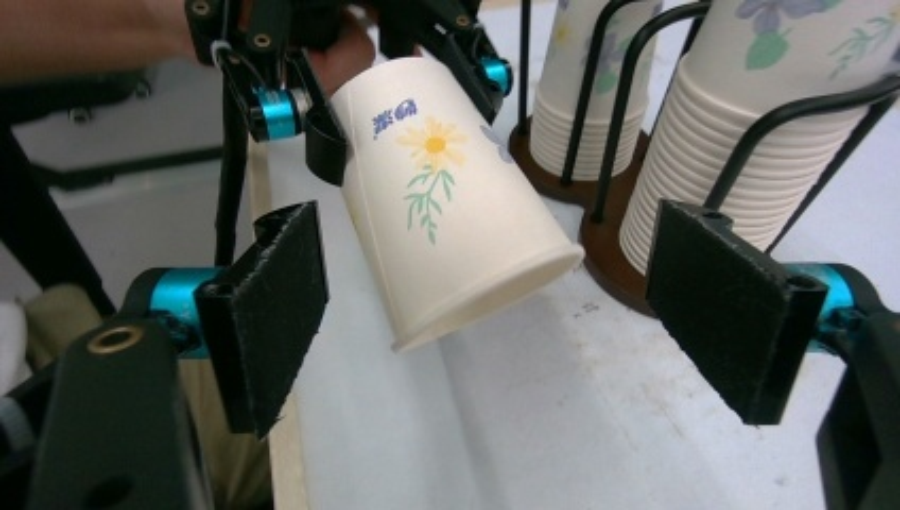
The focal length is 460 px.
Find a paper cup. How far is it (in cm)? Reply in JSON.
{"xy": [468, 245], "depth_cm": 12.1}
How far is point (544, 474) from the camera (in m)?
0.198
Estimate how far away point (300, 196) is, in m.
0.326
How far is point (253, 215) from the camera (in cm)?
31.6
